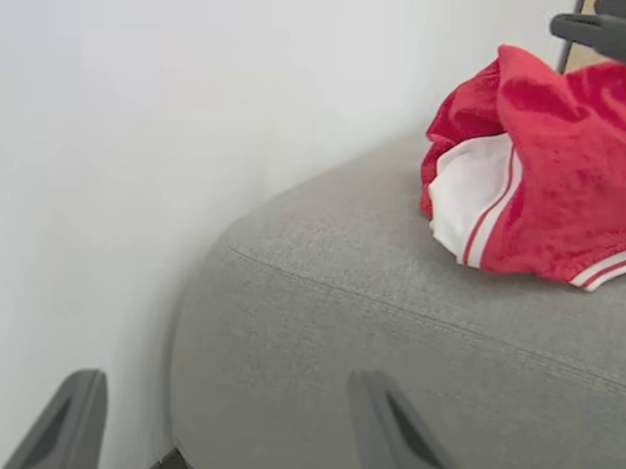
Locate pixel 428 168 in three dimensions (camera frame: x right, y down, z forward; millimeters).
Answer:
(91, -51, 520)

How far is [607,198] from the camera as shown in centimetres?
41.0

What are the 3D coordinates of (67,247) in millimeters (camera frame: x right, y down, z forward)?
(-183, 10, 444)

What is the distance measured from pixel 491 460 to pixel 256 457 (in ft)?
0.643

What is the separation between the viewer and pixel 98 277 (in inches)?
18.94

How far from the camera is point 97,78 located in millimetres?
429

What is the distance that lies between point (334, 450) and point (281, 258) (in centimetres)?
14.9

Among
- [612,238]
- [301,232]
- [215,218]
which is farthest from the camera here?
[215,218]

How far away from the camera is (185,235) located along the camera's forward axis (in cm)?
56.2

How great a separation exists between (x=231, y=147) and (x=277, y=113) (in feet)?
0.246

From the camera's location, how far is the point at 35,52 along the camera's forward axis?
1.255 ft

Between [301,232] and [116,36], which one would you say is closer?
[116,36]

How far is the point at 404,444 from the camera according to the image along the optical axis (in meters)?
0.083

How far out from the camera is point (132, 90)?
46.1cm

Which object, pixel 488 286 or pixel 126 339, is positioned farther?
pixel 126 339

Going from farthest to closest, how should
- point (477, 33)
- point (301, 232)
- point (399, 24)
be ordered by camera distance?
point (477, 33) > point (399, 24) > point (301, 232)

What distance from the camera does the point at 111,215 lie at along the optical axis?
1.559ft

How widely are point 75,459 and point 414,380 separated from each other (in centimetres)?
35.2

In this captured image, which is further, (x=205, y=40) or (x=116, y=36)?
(x=205, y=40)

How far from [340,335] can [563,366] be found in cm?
14.1

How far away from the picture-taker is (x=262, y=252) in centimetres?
48.2

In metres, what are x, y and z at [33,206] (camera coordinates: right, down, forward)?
(-0.192, -0.020, 0.408)

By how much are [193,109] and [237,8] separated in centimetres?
9.4
